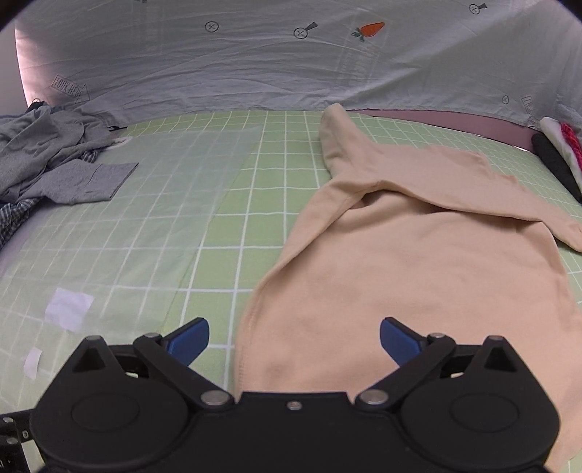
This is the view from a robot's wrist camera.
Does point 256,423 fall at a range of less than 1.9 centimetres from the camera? nope
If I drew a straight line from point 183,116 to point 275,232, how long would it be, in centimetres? 44.4 centimetres
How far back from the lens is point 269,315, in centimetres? It's 18.6 centimetres away.
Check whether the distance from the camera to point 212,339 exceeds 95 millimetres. yep
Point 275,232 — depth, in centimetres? Roughly 25.0 centimetres from the viewpoint.
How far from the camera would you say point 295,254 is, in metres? Point 295,254 sits about 0.207 metres away.
